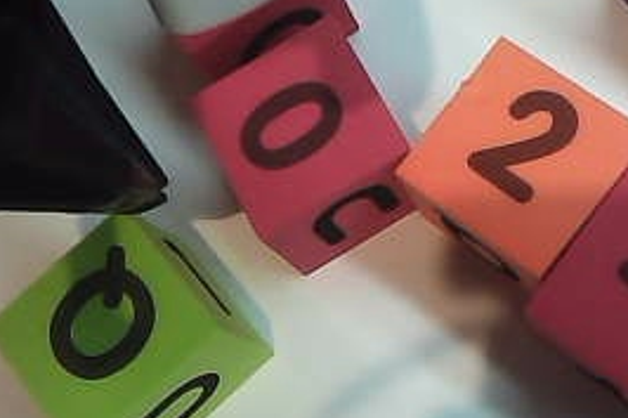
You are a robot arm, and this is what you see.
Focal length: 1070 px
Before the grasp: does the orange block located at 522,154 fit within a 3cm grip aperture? no
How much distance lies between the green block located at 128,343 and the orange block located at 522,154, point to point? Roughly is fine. around 12cm
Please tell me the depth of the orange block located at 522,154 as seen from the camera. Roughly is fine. around 29cm
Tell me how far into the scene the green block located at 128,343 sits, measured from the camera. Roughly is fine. around 30cm
